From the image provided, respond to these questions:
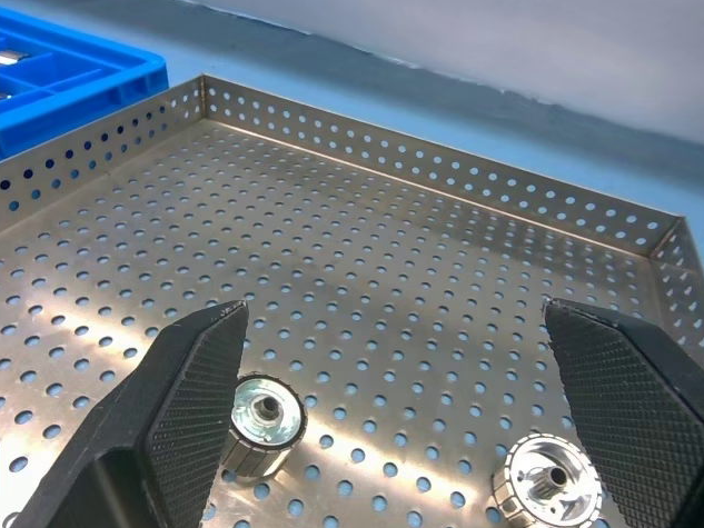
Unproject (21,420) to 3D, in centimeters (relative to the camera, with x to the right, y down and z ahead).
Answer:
(-14.9, 7.1, 19.3)

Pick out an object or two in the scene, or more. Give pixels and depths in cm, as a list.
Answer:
- steel tray [443, 187]: 38.8 cm

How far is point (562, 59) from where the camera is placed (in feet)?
1.920

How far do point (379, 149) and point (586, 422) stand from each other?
33.0 cm

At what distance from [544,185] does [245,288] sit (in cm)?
25.0

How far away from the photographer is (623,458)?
0.075 meters

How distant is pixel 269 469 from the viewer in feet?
0.597

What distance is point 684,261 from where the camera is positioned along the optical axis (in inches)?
12.19

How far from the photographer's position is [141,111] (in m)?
0.342

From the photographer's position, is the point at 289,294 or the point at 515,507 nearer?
the point at 515,507

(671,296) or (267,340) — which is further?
(671,296)

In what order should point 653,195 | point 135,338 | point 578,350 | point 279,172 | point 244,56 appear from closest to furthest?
point 578,350 → point 135,338 → point 279,172 → point 653,195 → point 244,56

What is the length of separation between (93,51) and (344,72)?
306 millimetres

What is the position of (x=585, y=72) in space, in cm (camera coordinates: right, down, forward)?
(31.3, -25.7, 58.7)

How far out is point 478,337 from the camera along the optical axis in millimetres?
270

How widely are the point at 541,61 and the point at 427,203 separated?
366mm

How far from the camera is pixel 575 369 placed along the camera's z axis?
0.091m

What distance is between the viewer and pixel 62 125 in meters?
0.290
